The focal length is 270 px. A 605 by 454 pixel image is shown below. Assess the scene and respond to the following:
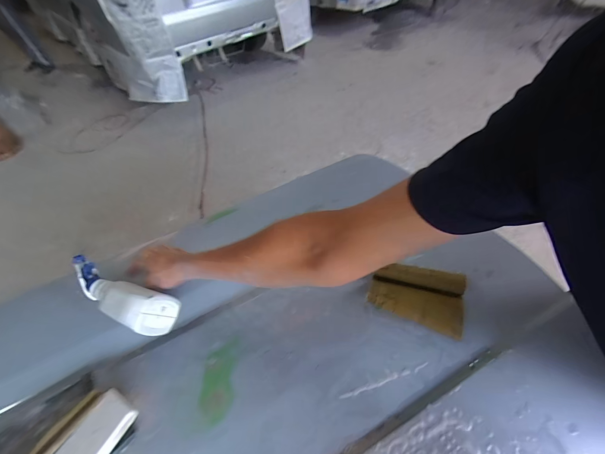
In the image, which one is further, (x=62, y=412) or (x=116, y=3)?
(x=116, y=3)

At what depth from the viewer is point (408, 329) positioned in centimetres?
41.4

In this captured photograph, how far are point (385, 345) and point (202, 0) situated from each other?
283.3 centimetres

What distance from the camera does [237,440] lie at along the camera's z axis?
346 mm

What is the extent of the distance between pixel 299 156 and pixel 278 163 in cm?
15.1

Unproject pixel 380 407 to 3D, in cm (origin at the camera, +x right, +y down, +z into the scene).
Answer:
(10.4, 24.0, 36.2)

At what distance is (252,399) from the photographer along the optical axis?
0.37 m

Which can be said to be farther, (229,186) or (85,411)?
(229,186)

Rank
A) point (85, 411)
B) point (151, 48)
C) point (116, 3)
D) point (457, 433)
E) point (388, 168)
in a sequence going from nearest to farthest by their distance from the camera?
point (457, 433)
point (85, 411)
point (388, 168)
point (116, 3)
point (151, 48)

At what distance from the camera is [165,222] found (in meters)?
1.68

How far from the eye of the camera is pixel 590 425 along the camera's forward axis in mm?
340

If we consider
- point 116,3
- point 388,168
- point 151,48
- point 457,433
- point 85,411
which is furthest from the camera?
point 151,48

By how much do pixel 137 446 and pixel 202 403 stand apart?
8.9cm

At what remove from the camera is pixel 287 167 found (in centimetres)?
187.1

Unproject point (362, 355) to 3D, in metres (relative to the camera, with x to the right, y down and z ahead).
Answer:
(0.088, 0.188, 0.399)

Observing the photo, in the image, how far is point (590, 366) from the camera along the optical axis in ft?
1.23

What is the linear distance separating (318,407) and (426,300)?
0.23m

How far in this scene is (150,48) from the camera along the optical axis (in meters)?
1.82

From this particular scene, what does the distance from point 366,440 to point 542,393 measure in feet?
0.79

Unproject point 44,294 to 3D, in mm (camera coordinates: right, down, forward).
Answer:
(-525, 138, 554)

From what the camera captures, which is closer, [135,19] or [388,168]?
[388,168]

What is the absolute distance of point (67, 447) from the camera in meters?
0.35

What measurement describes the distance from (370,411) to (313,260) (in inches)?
9.07
